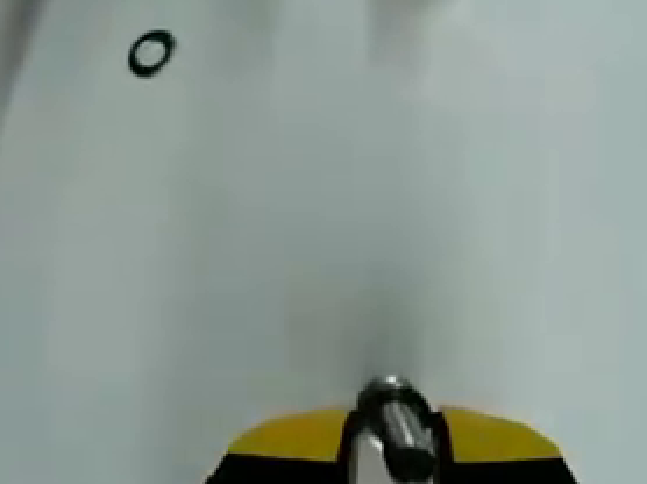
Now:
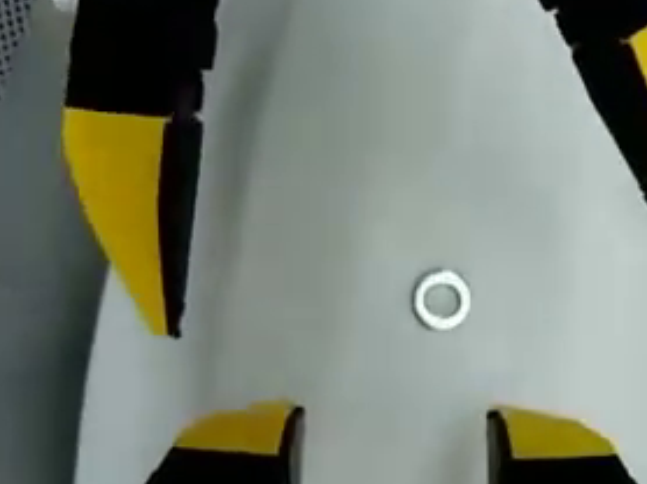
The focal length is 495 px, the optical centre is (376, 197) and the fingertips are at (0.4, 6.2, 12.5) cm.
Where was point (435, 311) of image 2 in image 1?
[146, 63]
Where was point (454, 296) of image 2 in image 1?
[162, 49]
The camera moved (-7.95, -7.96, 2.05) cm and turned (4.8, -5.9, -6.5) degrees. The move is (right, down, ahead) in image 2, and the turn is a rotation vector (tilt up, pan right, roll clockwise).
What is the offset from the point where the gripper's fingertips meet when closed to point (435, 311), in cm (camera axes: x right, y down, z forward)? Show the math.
In image 1: (146, 63)
Lens distortion: too large to triangulate
Depth by eye: about 15.4 cm
Right of the camera = (x - centre x) * depth / focal length = (435 - 376) * 15.4 / 495 = 1.8 cm
Down from the camera = (y - centre y) * depth / focal length = (311 - 197) * 15.4 / 495 = 3.5 cm
Offset = (right, down, depth) - fingertips = (1.8, 3.5, 15.4) - (0.4, 6.2, 12.5) = (1.4, -2.7, 2.9) cm
Is that point where the fingertips would close? no
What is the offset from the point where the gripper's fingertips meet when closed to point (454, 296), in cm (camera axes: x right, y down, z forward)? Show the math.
In image 1: (162, 49)
Lens distortion: too large to triangulate
Depth by eye: about 15.5 cm
Right of the camera = (x - centre x) * depth / focal length = (454 - 376) * 15.5 / 495 = 2.4 cm
Down from the camera = (y - centre y) * depth / focal length = (296 - 197) * 15.5 / 495 = 3.1 cm
Offset = (right, down, depth) - fingertips = (2.4, 3.1, 15.5) - (0.4, 6.2, 12.5) = (2.0, -3.1, 3.0) cm
Is that point where the fingertips would close? no
